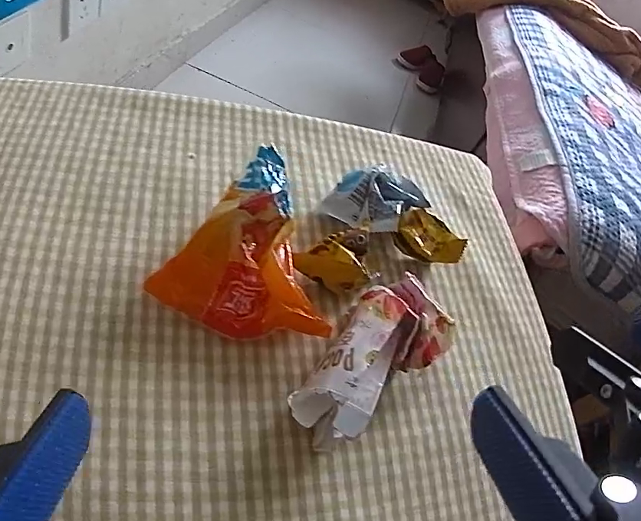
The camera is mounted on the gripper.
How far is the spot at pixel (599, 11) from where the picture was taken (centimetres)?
119.3 cm
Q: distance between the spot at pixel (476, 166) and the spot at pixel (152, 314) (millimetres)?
397 mm
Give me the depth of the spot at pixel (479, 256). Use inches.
16.8 in
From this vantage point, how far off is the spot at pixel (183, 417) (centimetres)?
25.5 cm
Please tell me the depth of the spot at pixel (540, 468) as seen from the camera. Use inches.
3.1 in
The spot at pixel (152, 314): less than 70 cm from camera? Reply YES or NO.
YES
